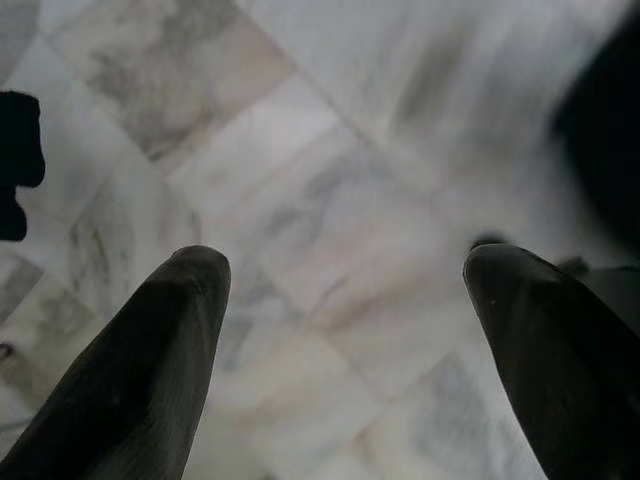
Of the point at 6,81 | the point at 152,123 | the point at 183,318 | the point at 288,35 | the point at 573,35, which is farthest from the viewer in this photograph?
the point at 6,81

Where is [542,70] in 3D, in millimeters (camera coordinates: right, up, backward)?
(300, 235, -563)

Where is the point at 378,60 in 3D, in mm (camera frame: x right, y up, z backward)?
(78, 267, -606)

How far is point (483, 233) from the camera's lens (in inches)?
23.59

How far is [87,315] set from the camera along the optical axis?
31.59 inches

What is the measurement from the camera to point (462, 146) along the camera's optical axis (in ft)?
1.944

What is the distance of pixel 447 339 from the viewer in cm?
62.7

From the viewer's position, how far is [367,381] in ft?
2.164

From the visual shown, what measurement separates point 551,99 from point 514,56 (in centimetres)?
7.9

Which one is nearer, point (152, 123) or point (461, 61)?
point (461, 61)

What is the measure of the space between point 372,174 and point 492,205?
0.594ft

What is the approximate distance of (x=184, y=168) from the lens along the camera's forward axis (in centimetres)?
69.3

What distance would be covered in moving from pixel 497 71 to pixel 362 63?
0.193 metres

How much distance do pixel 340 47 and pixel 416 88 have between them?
0.132 metres

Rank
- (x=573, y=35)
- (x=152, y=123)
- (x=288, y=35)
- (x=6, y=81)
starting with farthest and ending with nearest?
(x=6, y=81) → (x=152, y=123) → (x=288, y=35) → (x=573, y=35)

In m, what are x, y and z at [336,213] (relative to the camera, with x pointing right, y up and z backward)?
(0.016, 0.041, -0.642)

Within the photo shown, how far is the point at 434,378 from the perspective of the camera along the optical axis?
0.638 metres

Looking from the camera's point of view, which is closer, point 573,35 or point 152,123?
point 573,35

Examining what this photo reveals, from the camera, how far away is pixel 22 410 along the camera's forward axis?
2.881 feet

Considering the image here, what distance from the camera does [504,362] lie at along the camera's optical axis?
3.46 inches

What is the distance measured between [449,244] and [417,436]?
0.315 m

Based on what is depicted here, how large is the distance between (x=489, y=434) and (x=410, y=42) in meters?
0.608

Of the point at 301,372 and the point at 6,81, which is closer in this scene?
the point at 301,372
